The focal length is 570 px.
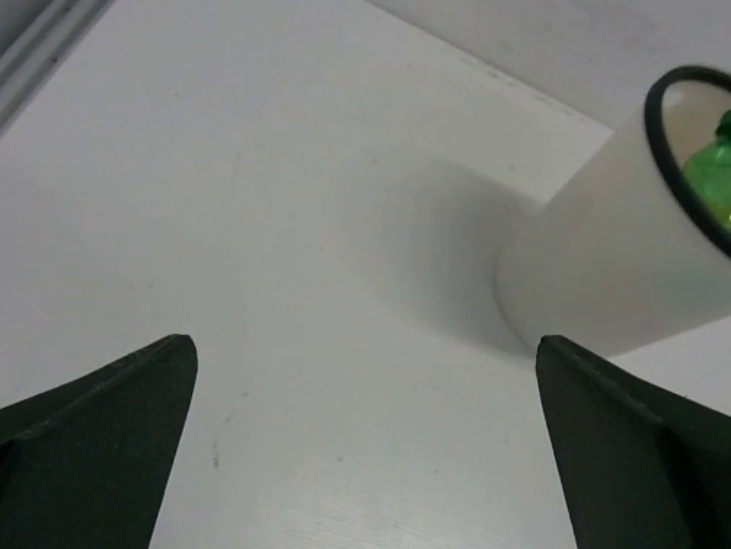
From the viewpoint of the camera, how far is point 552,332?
1.720ft

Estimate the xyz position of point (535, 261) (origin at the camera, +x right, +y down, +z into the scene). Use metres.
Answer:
(0.155, -0.012, 0.513)

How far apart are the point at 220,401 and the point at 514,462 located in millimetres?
261

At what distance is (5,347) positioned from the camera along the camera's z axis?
1.350ft

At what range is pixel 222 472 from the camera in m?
0.42

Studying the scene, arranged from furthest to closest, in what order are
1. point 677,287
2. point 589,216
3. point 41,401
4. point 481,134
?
point 481,134 > point 589,216 > point 677,287 > point 41,401

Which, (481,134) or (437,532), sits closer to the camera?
(437,532)

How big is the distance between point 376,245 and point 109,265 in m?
0.24

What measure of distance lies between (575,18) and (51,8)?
0.57 m

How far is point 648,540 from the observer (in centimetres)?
8.4

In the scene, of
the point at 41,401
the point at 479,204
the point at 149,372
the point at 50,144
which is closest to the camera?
the point at 41,401

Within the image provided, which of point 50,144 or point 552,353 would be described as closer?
point 552,353

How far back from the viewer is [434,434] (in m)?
0.49

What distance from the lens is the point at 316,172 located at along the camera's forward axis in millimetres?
571

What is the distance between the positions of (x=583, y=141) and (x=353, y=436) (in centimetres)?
50.8

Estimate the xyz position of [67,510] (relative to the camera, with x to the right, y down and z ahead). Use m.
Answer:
(-0.049, 0.038, 0.093)

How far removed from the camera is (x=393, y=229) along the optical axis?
0.57m

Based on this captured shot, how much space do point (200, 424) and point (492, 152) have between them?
44.8cm

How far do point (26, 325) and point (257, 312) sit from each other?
0.17 meters

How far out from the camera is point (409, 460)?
0.47 metres

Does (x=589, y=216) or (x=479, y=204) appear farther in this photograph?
(x=479, y=204)

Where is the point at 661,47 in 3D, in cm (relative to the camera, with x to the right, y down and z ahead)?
(35.7, -27.3, 67.0)

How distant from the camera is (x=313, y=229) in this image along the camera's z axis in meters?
0.54
